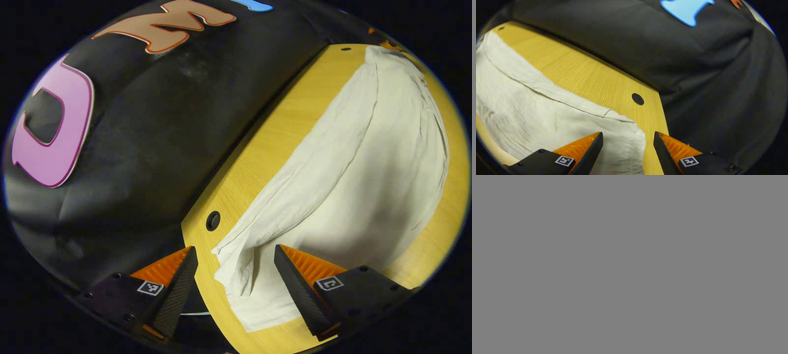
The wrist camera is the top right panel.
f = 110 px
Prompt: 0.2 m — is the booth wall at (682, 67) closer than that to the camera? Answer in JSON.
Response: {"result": false}

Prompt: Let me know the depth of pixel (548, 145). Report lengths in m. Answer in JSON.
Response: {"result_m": 0.105}

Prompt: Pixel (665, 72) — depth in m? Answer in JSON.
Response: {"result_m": 0.502}

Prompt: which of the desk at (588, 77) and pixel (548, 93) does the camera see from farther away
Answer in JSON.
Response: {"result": "desk at (588, 77)"}

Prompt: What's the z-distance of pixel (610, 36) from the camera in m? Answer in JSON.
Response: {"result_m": 0.382}

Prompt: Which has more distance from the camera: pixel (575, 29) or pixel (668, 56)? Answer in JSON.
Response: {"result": "pixel (668, 56)"}

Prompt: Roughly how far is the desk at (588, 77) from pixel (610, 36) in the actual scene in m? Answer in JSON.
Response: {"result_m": 0.216}

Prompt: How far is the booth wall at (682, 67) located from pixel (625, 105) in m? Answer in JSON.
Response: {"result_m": 0.360}

